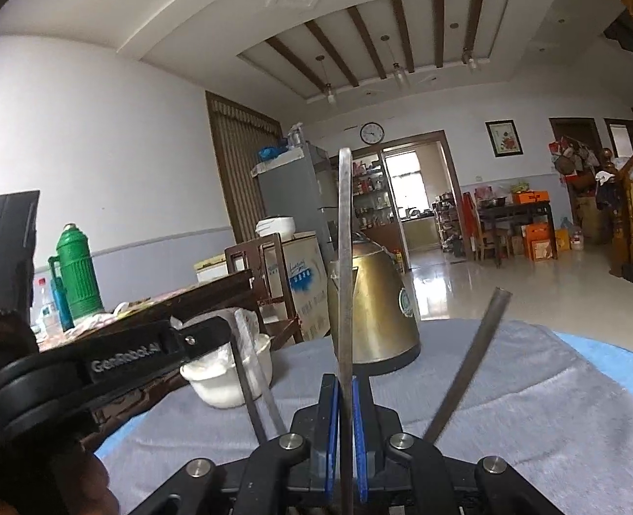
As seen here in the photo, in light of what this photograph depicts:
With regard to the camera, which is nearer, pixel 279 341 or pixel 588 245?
pixel 279 341

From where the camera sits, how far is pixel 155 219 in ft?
6.04

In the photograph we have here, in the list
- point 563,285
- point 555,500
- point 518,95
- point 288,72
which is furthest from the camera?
point 518,95

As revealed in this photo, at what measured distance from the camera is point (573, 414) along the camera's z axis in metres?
0.20

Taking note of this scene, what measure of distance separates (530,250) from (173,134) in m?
4.20

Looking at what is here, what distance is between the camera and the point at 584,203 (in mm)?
3100

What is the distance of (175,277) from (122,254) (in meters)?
0.46

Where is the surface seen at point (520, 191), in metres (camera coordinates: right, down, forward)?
(2.631, -0.976, 3.246)

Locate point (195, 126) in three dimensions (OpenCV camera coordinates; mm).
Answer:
(-1095, -1211, 2381)

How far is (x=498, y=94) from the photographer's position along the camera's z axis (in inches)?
138.78

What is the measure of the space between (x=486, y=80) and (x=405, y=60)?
1.55m

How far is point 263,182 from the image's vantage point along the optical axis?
10.236ft

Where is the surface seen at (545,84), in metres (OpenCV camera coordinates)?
(3.462, -2.982, 3.138)

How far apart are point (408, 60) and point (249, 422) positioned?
3.93m

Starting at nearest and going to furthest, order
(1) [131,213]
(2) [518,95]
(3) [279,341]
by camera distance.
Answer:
(3) [279,341] < (1) [131,213] < (2) [518,95]

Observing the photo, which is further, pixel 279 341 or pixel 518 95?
pixel 518 95

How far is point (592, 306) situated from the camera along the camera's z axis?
1.47m

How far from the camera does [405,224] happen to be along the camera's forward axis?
15.732 feet

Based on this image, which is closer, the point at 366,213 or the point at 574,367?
the point at 574,367

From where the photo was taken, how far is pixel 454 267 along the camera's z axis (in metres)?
3.85

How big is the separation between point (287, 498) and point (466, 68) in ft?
15.17

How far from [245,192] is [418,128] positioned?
2.85m

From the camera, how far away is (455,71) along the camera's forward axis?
10.682 ft
